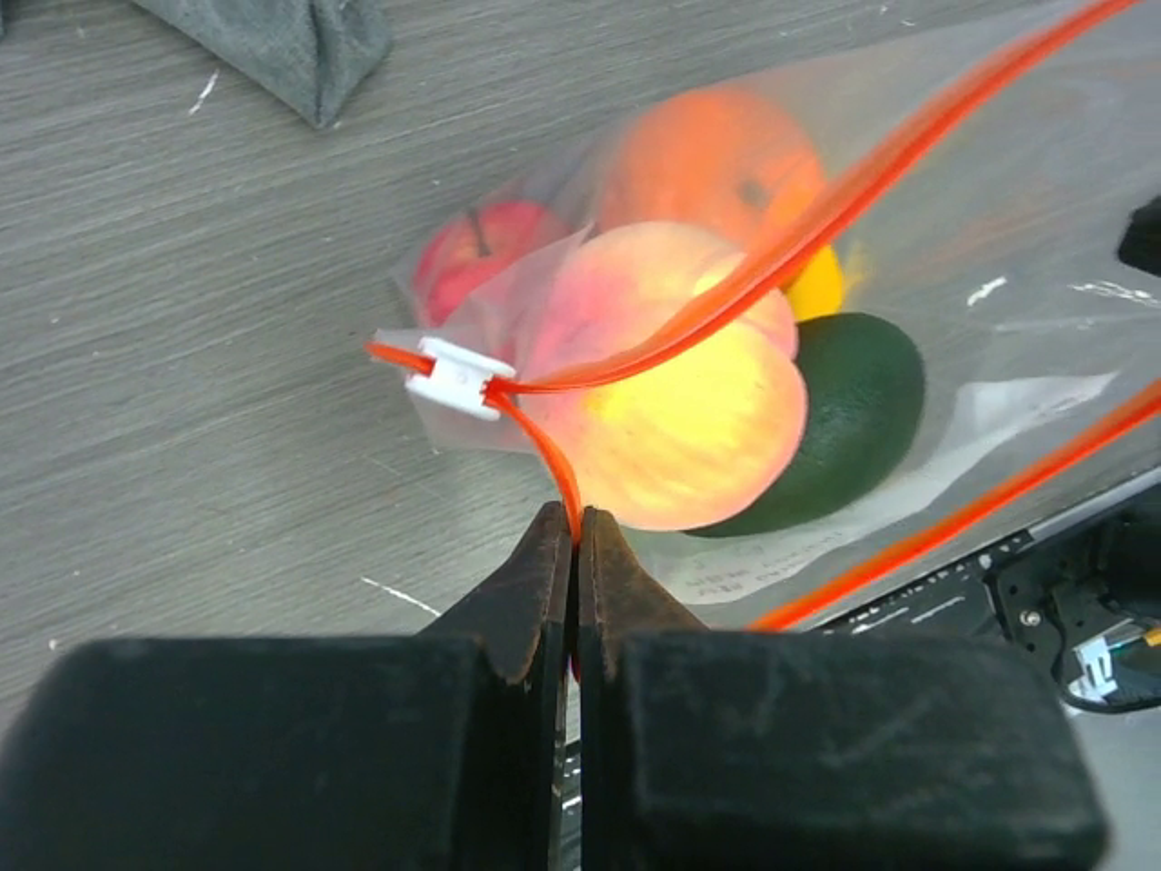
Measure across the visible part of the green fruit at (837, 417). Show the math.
Actual span: about 7.8 cm
Edges: (777, 528), (890, 323)
Apparent span = sqrt((890 - 777)^2 + (528 - 323)^2) = 234 px
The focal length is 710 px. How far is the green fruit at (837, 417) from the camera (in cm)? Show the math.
Distance from the camera = focal length * actual span / apparent span = 710 * 7.8 / 234 = 23.7 cm
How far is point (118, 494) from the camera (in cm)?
33.2
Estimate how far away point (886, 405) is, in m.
0.226
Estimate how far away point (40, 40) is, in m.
0.319
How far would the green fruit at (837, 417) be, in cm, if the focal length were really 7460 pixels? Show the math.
Distance from the camera = focal length * actual span / apparent span = 7460 * 7.8 / 234 = 248.7 cm
